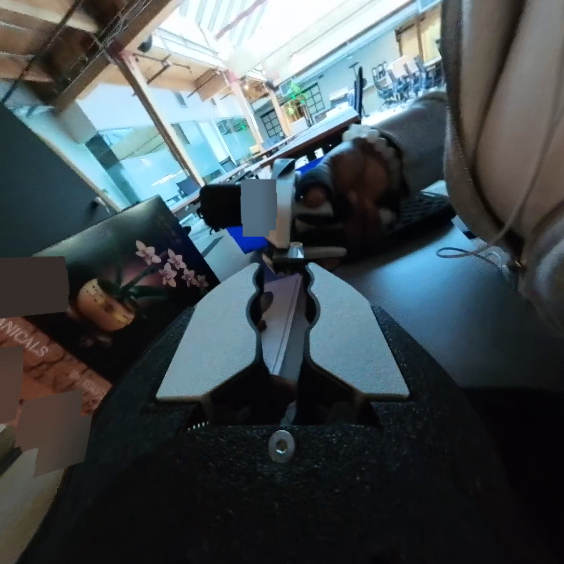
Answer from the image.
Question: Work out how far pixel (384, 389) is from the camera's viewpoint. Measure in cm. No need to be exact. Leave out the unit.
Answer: 6

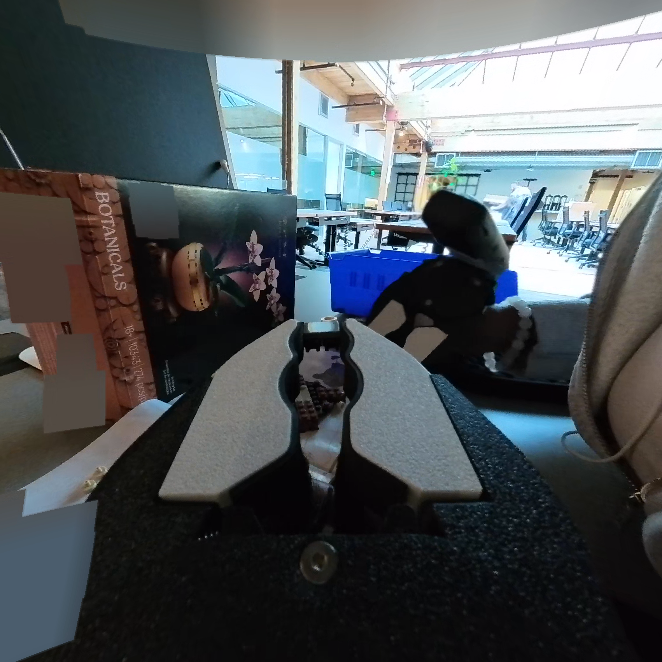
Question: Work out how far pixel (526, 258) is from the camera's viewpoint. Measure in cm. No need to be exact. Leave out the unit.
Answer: 485

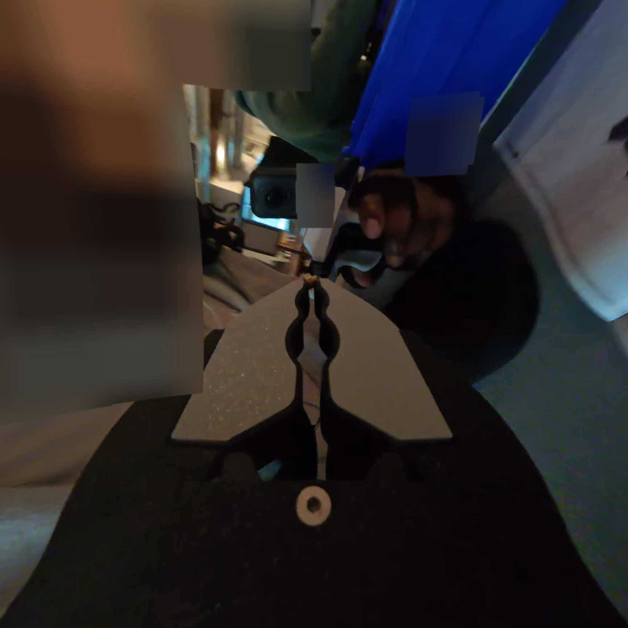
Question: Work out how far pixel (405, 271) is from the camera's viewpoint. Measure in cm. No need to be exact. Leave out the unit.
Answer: 30

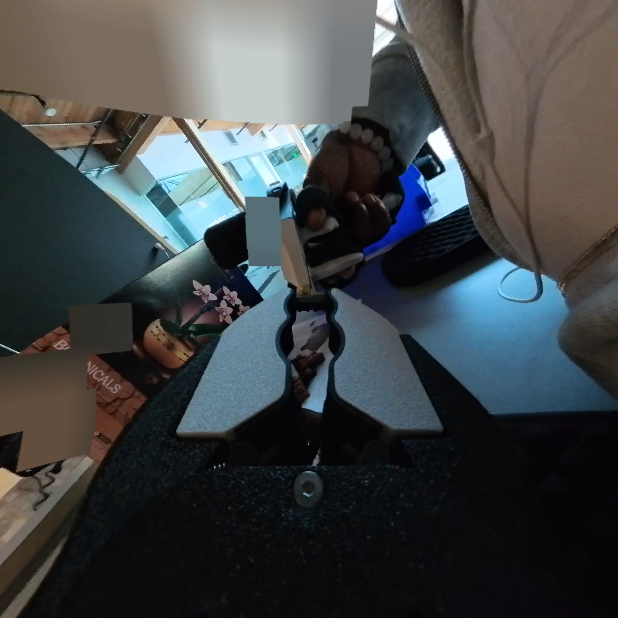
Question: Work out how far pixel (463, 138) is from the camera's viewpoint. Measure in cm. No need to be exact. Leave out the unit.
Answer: 11

